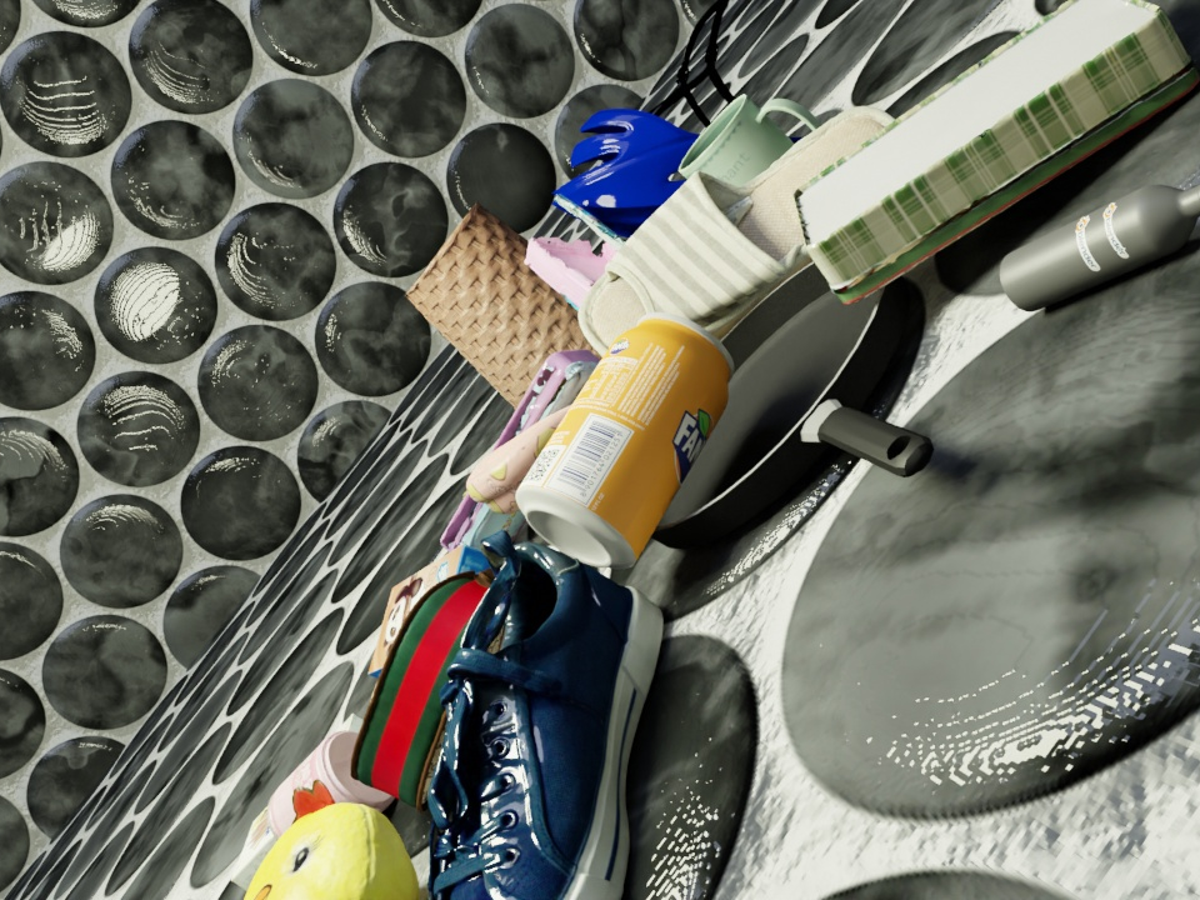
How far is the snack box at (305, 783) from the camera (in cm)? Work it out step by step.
Edges: (352, 748), (228, 877)
Real size ≈ 15.2 cm
Size in the image = √((352 - 228)² + (877 - 748)²) = 179 px
Focal length ≈ 1150 px
Distance from the camera = focal length · real size / size in the image = 1150 · 15.2 / 179 = 97.7 cm
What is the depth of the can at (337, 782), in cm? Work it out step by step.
Edges: (267, 825), (391, 796)
Real size ≈ 9.3 cm
Size in the image = √((391 - 267)² + (825 - 796)²) = 127 px
Distance from the camera = focal length · real size / size in the image = 1150 · 9.3 / 127 = 84.2 cm
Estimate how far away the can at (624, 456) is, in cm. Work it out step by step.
Edges: (702, 328), (560, 552)
Real size ≈ 15.6 cm
Size in the image = √((702 - 560)² + (552 - 328)²) = 265 px
Distance from the camera = focal length · real size / size in the image = 1150 · 15.6 / 265 = 67.7 cm
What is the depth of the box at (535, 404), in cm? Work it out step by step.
Edges: (586, 349), (471, 547)
Real size ≈ 19.5 cm
Size in the image = √((586 - 471)² + (547 - 349)²) = 229 px
Distance from the camera = focal length · real size / size in the image = 1150 · 19.5 / 229 = 97.9 cm
